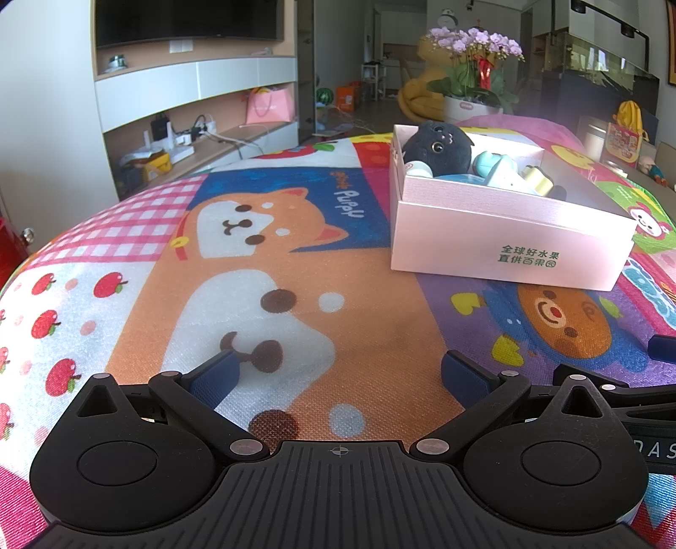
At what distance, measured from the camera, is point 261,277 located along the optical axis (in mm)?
213

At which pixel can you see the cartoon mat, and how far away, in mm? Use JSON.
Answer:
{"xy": [261, 296], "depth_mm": 197}

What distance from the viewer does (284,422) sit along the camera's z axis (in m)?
0.129

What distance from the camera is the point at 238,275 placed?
21.4 centimetres

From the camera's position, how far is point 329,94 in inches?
101.99

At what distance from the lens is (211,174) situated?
1.199 ft

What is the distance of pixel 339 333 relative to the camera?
6.79 inches

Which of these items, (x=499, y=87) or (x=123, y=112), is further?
(x=499, y=87)

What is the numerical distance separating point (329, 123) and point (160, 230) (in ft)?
10.051

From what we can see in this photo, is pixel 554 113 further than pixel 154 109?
Yes

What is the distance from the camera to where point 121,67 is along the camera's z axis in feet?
2.561

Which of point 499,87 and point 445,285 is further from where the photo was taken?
point 499,87

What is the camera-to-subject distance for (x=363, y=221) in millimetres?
276

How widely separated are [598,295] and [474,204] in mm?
143

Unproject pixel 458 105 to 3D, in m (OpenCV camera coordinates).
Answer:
(0.467, -0.679, 1.046)

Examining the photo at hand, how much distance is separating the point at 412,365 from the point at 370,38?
6.341m

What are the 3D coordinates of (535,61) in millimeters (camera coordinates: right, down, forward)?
(2823, -3118, 3054)

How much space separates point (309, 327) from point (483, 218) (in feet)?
0.410
